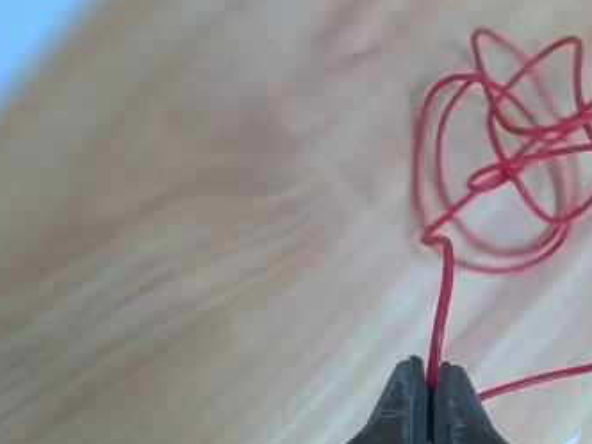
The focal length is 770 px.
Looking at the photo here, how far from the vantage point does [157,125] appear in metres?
0.218

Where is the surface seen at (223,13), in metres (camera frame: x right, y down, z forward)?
(-0.018, -0.056, 0.219)

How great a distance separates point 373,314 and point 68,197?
90mm

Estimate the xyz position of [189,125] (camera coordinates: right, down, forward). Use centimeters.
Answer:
(-2.7, -2.5, 21.9)

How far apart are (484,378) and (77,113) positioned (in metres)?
0.142

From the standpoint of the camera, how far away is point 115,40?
21.5 centimetres

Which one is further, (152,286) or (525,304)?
(525,304)

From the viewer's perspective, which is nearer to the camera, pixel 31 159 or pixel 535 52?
pixel 31 159

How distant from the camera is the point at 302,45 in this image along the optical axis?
224 mm

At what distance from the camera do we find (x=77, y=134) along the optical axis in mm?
214

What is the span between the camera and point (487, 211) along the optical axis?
23.8 cm

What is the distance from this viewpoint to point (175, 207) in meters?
0.220

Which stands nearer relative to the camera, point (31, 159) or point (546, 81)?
point (31, 159)

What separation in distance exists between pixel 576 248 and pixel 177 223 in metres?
0.127

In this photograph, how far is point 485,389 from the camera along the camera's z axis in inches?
9.53

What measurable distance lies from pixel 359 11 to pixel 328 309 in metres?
0.086

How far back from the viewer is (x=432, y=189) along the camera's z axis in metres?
0.234

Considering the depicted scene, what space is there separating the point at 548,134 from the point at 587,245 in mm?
39

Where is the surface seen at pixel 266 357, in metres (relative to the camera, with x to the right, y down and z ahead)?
(-0.008, 0.040, 0.228)

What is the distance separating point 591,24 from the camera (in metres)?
0.240

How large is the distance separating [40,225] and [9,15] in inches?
2.29
